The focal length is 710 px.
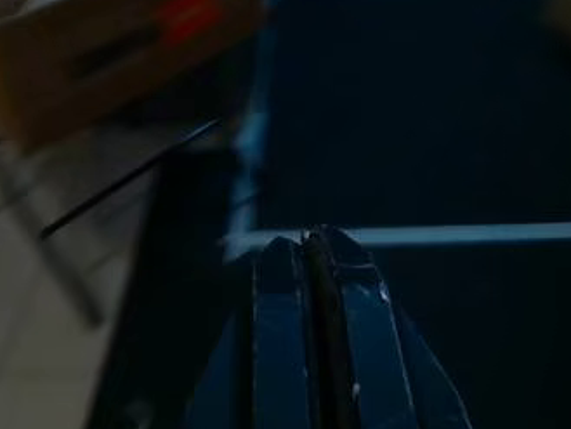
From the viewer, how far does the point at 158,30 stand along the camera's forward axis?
933 mm

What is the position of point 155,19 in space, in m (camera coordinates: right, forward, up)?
(-0.172, 0.921, 0.258)

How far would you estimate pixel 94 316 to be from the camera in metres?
1.164

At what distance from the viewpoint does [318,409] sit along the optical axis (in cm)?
7.2

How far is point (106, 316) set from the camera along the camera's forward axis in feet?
3.874

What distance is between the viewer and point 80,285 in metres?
1.132

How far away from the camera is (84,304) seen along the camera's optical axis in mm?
1147

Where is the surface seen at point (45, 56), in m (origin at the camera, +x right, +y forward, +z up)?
(-0.290, 0.839, 0.192)

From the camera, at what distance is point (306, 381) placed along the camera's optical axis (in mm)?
73

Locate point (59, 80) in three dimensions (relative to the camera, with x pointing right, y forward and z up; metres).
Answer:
(-0.281, 0.867, 0.167)

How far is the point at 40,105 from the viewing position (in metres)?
0.866

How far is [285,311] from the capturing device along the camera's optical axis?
8.2 cm
